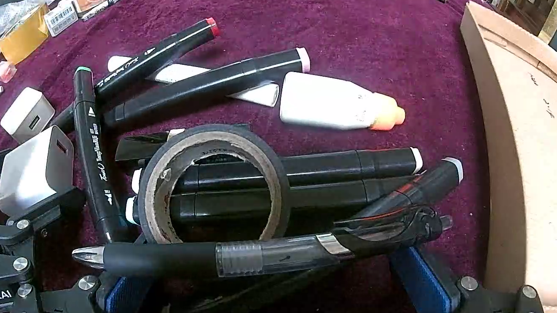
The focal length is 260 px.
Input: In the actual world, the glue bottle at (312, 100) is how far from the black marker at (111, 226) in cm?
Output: 11 cm
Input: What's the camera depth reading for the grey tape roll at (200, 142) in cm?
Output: 10 cm
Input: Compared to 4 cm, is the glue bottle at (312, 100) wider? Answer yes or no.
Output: no
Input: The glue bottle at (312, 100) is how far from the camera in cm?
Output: 12 cm
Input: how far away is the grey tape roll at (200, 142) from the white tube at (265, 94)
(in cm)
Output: 6 cm
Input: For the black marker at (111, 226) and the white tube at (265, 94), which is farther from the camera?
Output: the white tube
